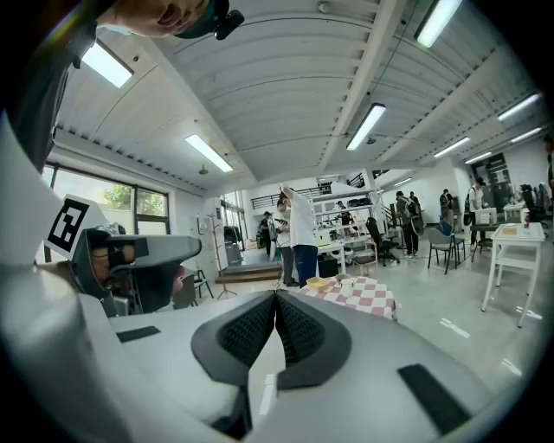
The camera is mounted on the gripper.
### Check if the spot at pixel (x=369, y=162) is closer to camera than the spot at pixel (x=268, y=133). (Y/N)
N

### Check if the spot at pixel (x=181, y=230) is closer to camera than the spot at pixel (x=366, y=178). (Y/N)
Y

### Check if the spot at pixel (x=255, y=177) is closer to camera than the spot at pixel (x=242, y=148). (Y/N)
N

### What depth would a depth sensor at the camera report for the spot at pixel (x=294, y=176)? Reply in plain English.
Relative to the camera, the spot at pixel (x=294, y=176) sits at a depth of 3.73 m.

